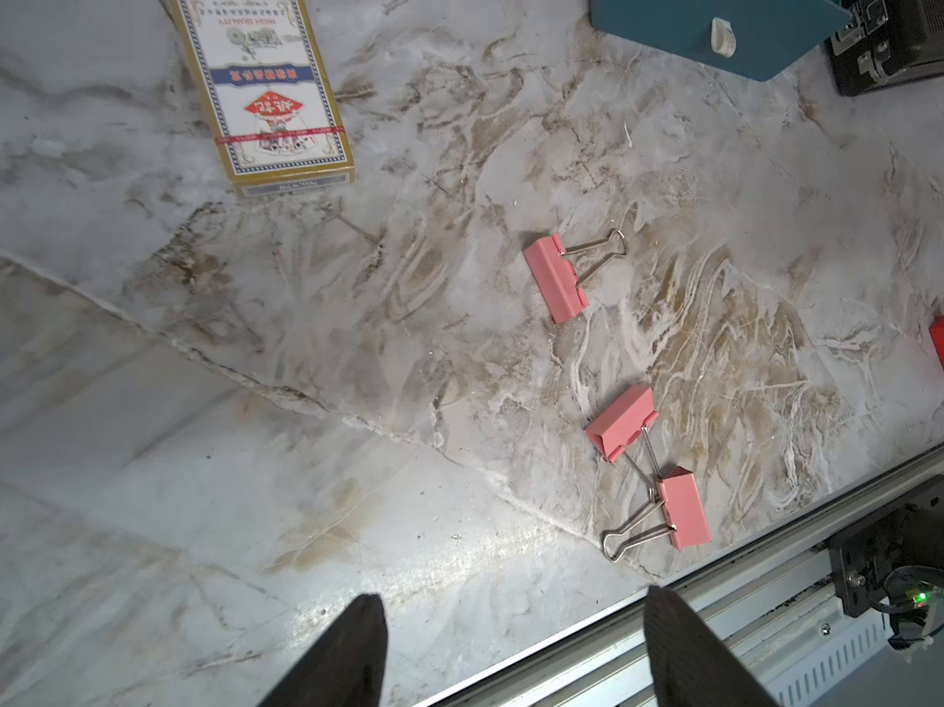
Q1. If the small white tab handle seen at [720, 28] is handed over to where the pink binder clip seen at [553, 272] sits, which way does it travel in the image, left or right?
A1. left

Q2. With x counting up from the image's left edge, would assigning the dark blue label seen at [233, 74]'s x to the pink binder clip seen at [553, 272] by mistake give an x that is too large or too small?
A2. too small

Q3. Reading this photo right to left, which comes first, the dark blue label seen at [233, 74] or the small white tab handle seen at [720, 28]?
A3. the small white tab handle

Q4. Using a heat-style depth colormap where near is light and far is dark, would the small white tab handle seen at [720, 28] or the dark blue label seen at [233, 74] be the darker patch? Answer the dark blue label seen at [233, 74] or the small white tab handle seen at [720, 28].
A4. the small white tab handle

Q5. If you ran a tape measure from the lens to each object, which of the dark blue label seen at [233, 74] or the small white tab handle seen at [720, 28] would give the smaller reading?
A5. the dark blue label

